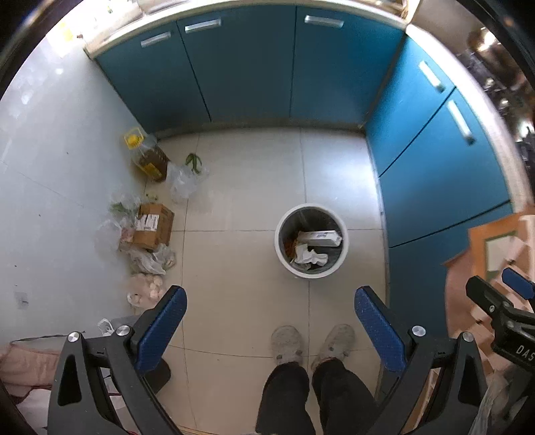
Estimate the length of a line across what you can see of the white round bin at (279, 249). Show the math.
Physical size ≈ 25.2 cm
Opposite edges: (293, 275), (328, 209)
Size in pixels = sqrt((328 - 293)^2 + (275 - 209)^2) = 75 px
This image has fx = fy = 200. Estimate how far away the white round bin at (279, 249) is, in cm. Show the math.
Depth = focal length * physical size / size in pixels = 200 * 25.2 / 75 = 67.2 cm
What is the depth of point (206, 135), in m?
1.071
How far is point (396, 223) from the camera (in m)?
0.712
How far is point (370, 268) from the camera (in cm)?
84.4
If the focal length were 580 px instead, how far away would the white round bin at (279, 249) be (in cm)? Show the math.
Depth = focal length * physical size / size in pixels = 580 * 25.2 / 75 = 194.9 cm
